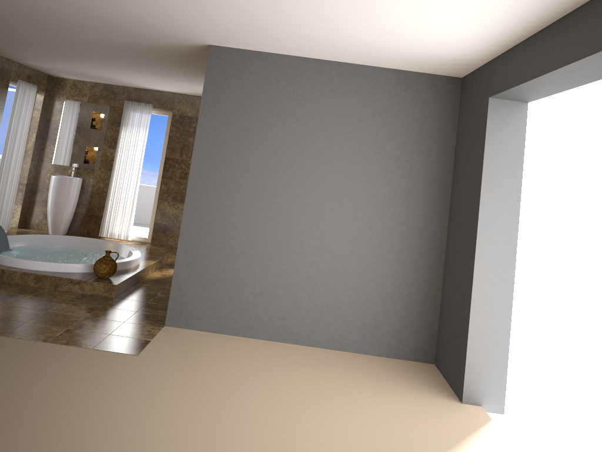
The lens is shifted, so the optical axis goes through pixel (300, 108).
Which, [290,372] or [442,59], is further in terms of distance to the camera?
[442,59]

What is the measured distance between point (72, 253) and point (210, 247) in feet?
9.49

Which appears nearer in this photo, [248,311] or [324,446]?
[324,446]

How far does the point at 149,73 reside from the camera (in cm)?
687

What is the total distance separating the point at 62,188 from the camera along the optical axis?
7861 millimetres

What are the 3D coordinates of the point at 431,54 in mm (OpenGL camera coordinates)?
(1025, 429, -4000)

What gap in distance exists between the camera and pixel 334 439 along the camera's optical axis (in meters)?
2.85

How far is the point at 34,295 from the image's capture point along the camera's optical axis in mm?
4732

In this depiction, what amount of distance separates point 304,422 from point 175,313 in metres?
1.77

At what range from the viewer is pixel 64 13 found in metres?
4.26

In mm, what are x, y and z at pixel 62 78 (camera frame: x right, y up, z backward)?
(-4003, 511, -8532)

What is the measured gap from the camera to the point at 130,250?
21.6ft

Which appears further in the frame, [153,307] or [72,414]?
[153,307]

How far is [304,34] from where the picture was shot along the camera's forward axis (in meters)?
3.92

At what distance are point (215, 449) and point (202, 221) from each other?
2.08 m

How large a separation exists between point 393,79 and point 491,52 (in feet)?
3.54

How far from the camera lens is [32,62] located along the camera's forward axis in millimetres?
7302

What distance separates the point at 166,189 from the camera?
27.2 feet

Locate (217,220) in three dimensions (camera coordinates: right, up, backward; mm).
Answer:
(-733, -986, -4479)

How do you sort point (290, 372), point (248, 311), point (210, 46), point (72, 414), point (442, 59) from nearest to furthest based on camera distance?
point (72, 414) → point (290, 372) → point (442, 59) → point (248, 311) → point (210, 46)

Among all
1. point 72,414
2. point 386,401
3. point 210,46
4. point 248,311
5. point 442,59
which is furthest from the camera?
point 210,46

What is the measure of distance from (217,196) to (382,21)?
2188 millimetres

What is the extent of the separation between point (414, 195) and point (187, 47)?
101 inches
